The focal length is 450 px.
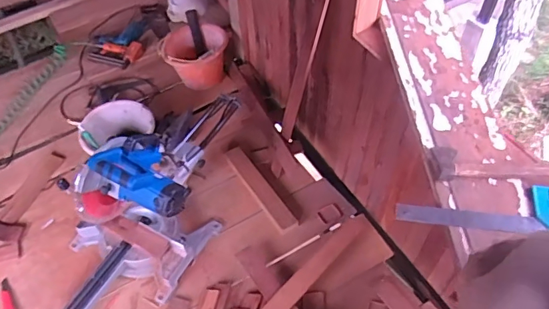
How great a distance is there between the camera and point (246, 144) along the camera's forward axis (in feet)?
6.03

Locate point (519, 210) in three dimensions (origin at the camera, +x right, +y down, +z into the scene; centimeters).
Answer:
(48.0, 11.1, 90.0)

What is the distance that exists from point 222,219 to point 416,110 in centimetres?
89.1

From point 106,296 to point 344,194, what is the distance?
3.090 ft

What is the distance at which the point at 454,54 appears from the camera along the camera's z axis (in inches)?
46.75

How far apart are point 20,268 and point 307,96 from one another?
3.924 ft

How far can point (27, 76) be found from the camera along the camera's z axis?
2034 mm

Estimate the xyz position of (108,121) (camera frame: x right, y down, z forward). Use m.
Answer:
(-0.652, -0.127, 1.785)

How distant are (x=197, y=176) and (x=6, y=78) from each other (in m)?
1.02

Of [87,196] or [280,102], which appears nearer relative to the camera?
[87,196]

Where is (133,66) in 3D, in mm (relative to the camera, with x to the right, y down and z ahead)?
(-660, -409, 2147)

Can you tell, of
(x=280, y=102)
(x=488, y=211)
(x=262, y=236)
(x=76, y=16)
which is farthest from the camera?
(x=76, y=16)

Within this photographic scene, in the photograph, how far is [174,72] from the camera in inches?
83.64

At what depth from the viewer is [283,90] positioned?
190.8cm

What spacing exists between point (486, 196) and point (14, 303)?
4.893 feet

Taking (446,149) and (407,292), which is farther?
(407,292)

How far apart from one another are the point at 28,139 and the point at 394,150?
1.56m

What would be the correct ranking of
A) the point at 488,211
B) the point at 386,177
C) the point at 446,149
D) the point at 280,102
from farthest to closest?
the point at 280,102 > the point at 386,177 > the point at 446,149 > the point at 488,211

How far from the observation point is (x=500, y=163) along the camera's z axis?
959 mm

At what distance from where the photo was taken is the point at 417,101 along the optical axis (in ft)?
3.60

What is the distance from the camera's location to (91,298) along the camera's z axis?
1449 mm

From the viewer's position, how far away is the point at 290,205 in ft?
5.63

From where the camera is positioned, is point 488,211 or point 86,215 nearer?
point 488,211
